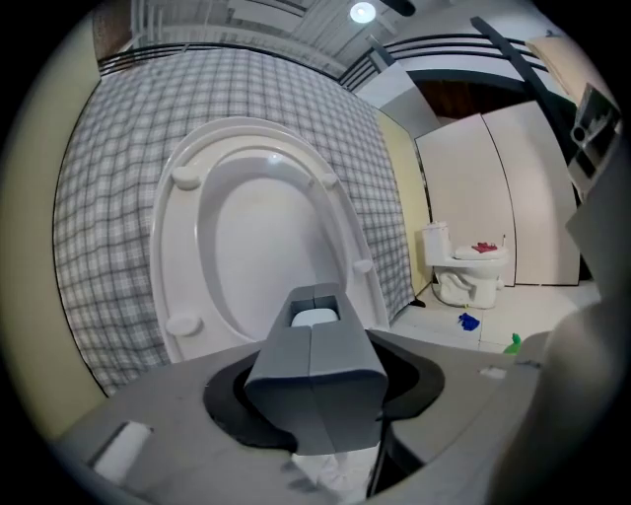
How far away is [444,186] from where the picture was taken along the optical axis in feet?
3.979

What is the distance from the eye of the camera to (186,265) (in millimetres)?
139

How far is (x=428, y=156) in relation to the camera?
126.2 cm

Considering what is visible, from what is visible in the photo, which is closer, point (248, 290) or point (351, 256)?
point (248, 290)

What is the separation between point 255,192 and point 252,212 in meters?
0.042

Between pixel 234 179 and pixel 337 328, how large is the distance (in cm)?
27.6

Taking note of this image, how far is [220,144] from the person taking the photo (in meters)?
0.181

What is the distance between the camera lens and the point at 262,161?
23.8cm

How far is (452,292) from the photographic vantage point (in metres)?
0.935

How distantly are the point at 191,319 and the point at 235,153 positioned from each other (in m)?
0.243

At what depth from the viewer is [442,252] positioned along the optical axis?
0.894 meters

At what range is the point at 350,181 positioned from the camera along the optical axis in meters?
0.676

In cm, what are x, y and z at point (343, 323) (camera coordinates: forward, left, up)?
(8.4, -1.5, -4.1)

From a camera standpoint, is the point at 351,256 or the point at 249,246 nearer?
the point at 249,246

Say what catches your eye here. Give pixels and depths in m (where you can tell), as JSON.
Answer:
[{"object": "raised lid", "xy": [252, 246], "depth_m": 0.239}, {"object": "toilet brush", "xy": [315, 318]}]

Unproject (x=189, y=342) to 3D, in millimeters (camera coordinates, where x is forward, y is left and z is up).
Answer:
(125, 147, -101)

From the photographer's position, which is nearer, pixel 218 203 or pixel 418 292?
pixel 218 203

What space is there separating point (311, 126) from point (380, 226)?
62.2 centimetres
